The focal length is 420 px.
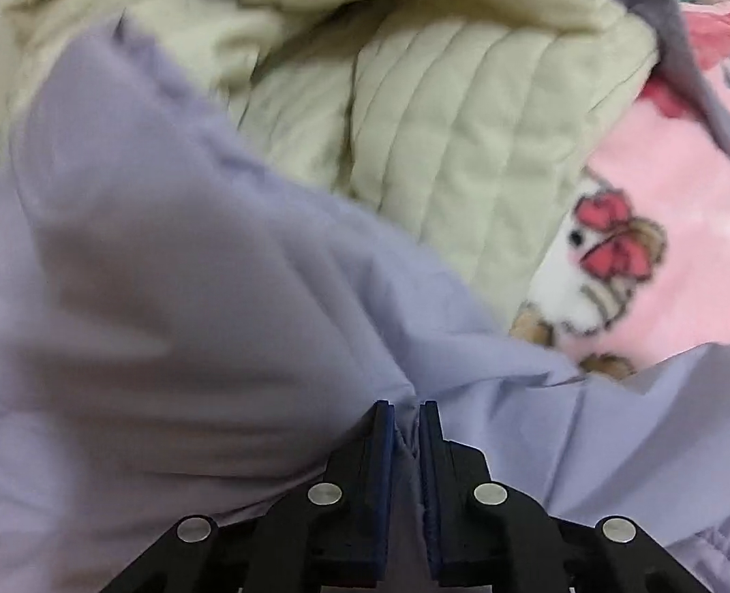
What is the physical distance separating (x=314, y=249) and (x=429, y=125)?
0.079 m

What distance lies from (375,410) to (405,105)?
0.415 feet

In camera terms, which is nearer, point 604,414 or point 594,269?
point 604,414

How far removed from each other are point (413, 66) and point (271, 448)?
162 millimetres

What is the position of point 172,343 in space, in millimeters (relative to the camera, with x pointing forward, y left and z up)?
(102, 51, -12)

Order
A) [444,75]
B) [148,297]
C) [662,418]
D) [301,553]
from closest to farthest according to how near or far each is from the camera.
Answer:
[301,553]
[148,297]
[662,418]
[444,75]

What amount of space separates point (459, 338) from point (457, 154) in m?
0.071

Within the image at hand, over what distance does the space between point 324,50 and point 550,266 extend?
18.9 cm

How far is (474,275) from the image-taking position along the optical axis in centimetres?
16.0

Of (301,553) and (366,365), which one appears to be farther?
(366,365)

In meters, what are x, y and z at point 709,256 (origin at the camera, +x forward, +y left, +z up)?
(0.237, -0.253, 0.034)

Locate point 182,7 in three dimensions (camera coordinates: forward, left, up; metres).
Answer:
(0.183, 0.107, 0.164)

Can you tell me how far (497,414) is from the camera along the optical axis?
5.55 inches

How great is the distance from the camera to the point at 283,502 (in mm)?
73

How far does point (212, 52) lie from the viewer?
0.161m

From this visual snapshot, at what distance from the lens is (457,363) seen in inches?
5.79

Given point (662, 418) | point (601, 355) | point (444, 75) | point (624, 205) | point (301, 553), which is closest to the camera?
point (301, 553)

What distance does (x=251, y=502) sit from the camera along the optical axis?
106 mm

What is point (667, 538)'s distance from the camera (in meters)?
0.093

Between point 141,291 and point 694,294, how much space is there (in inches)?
12.08

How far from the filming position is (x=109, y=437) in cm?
10.6

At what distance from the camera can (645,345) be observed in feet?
0.685

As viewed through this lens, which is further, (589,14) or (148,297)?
(589,14)
